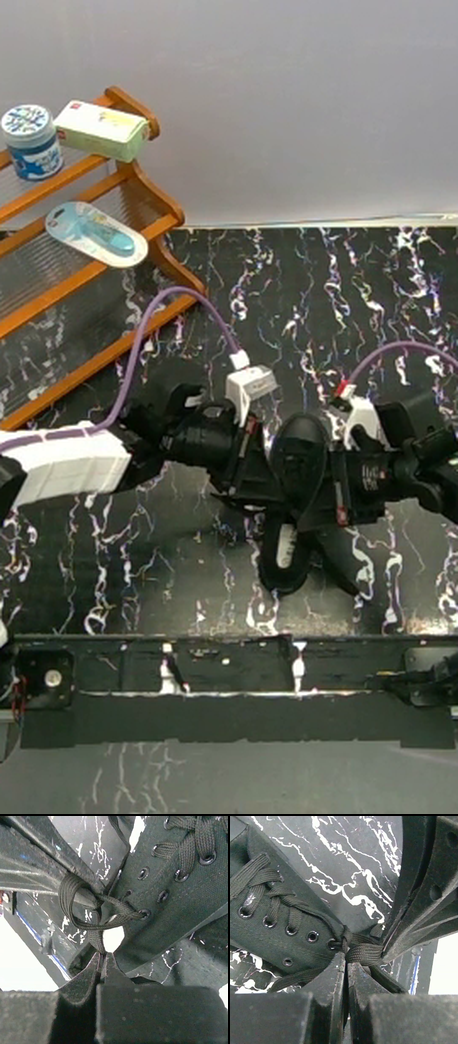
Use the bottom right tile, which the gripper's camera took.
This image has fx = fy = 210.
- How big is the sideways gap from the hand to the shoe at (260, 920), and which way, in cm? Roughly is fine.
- 6 centimetres left
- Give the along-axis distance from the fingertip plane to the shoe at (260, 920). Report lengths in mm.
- about 14 millimetres
